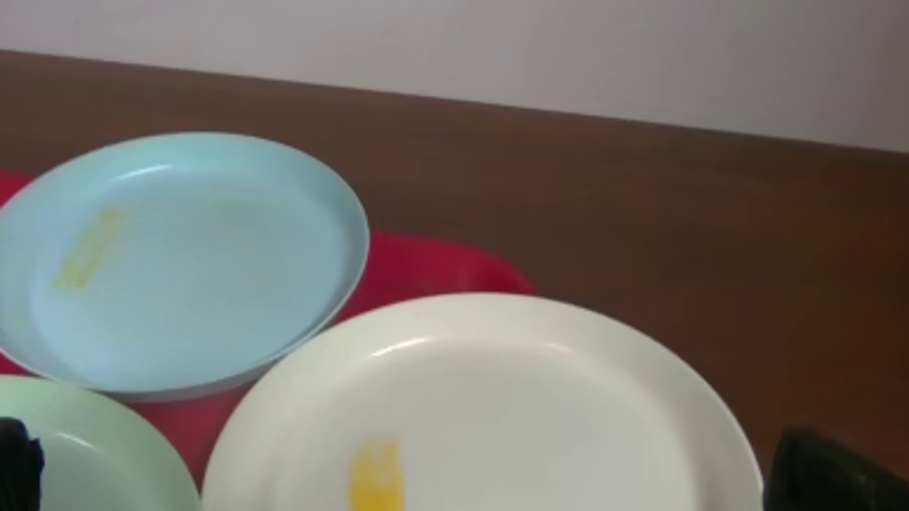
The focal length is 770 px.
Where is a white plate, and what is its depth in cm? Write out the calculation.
Pixel: (481, 455)
Opposite edges: (215, 450), (750, 450)
Size in pixels = 750 - 215 = 535 px
Actual size: about 18.5 cm
Distance from the camera = focal length * actual size / size in pixels = 770 * 18.5 / 535 = 26.6 cm
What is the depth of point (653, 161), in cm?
55.6
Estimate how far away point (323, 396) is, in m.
0.308
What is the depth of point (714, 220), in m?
0.486
